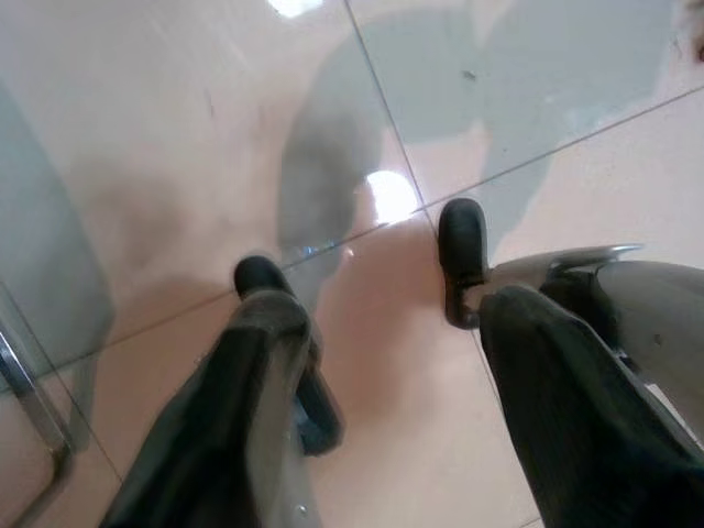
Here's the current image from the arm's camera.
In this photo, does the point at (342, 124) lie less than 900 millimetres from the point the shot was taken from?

yes

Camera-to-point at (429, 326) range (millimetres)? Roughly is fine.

The distance between the camera and the point at (429, 326) comes out to 658 millimetres.

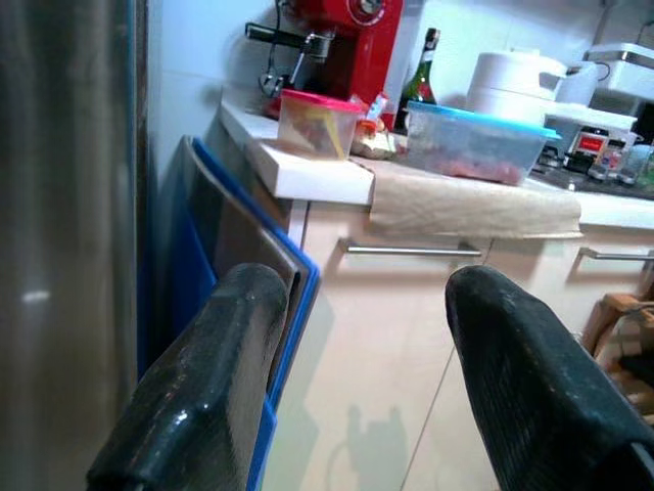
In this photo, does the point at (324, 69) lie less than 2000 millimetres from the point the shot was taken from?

yes

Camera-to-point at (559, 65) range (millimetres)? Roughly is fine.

The distance between the camera and the point at (559, 65) comes out to 850 millimetres.

